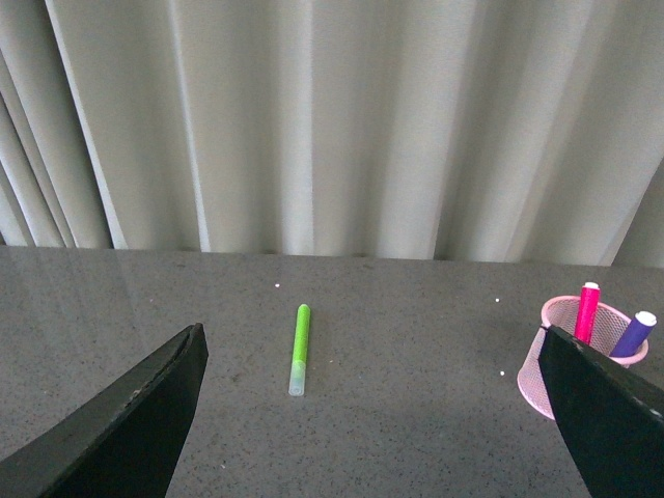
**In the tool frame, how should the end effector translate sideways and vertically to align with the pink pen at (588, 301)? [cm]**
Go 21.3 cm right and 14.3 cm down.

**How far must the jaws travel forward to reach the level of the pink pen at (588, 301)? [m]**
Looks like 0.209 m.

